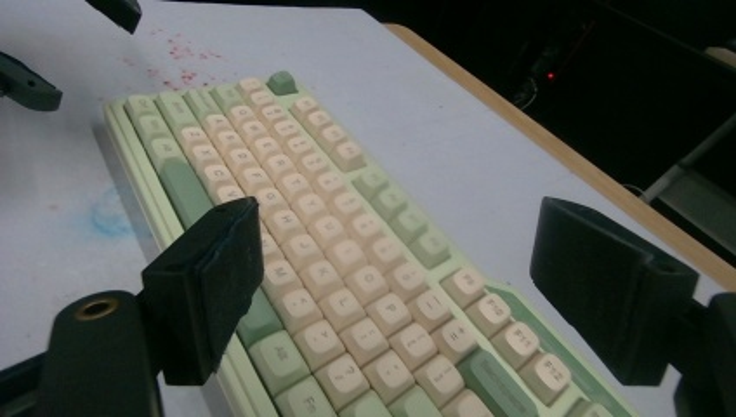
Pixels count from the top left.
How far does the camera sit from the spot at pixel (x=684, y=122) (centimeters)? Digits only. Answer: 131
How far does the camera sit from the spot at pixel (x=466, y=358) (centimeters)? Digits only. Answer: 18
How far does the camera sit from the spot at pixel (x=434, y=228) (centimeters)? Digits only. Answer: 22
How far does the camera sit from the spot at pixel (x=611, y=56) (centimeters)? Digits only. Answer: 153
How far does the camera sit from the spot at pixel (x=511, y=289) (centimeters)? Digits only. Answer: 22
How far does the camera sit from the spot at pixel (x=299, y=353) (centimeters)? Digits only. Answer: 16
